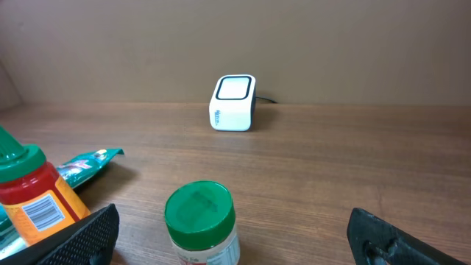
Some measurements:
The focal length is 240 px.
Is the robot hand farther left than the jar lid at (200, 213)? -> No
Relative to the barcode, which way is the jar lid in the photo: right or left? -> right
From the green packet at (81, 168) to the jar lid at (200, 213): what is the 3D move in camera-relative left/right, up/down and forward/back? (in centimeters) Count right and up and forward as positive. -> (+20.8, -1.5, -15.6)
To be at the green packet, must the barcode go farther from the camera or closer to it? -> farther
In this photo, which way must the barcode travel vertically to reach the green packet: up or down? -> up
